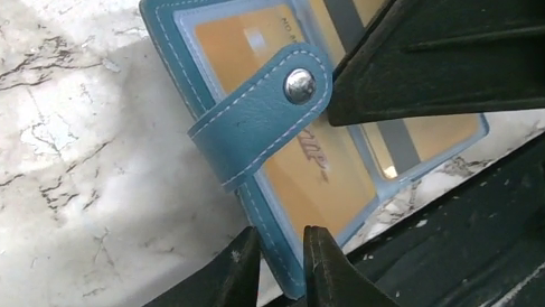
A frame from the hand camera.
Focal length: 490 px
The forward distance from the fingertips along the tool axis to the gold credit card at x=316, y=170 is 1.3 inches.
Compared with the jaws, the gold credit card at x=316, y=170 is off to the right.
